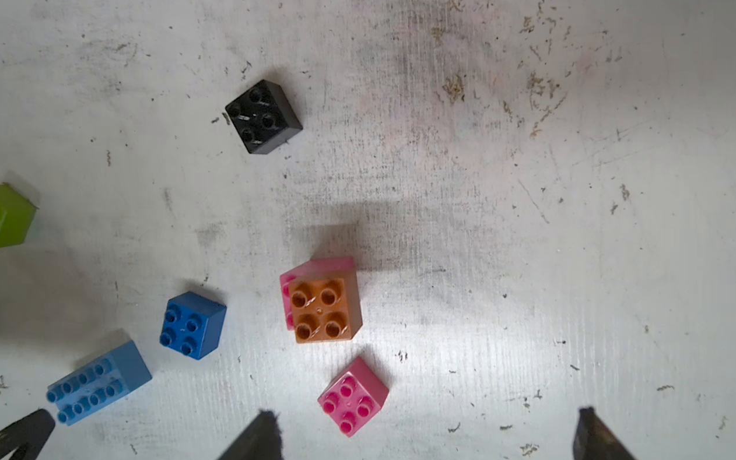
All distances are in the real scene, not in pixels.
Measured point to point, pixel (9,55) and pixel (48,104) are 4.4 centimeters apart.
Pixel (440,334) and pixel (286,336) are 11.0 centimeters apart.
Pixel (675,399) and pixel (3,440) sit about 39.9 centimeters from each other.
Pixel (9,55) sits 32.7 centimeters from the camera.
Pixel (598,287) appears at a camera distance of 22.3 centimeters.
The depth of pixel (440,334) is 25.7 centimeters.
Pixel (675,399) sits 21.7 centimeters from the camera.
